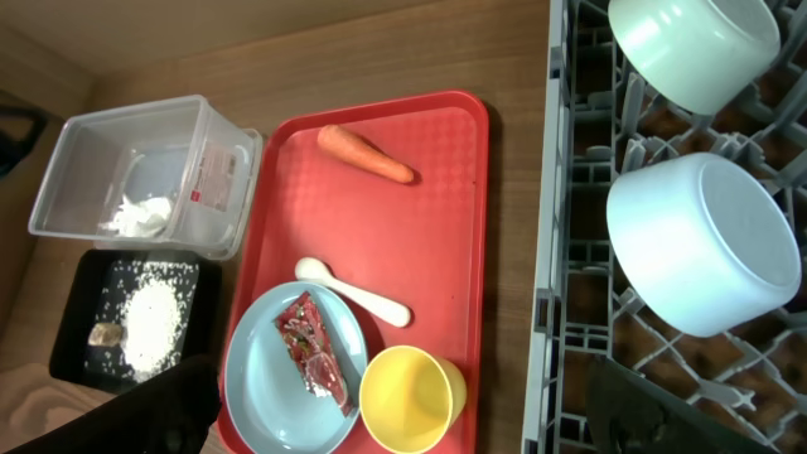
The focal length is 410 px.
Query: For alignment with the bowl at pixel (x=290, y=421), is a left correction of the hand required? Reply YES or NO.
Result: YES.
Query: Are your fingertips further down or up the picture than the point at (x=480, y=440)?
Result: In the picture, the fingertips appear further up.
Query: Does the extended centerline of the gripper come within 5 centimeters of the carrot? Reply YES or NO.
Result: NO.
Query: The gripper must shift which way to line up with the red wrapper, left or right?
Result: My answer: left.
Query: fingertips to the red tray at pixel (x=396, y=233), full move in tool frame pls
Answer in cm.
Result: The gripper should go 0.5 centimeters to the left, 12.0 centimeters down and 32.6 centimeters forward.
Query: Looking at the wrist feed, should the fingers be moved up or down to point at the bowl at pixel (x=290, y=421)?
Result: Down.
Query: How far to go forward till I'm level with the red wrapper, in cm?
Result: That'd be 28.7 centimeters.
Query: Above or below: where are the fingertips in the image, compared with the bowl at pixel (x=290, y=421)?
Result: In the image, the fingertips are above the bowl at pixel (x=290, y=421).
